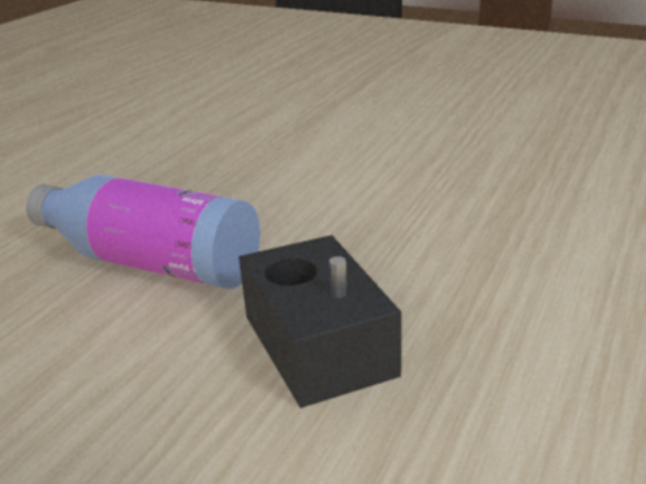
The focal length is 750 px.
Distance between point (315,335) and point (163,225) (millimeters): 153
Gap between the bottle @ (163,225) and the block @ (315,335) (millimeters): 24
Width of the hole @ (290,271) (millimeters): 30
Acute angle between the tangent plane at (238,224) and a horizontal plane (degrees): 90
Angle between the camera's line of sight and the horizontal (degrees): 29
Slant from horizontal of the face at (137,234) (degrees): 69
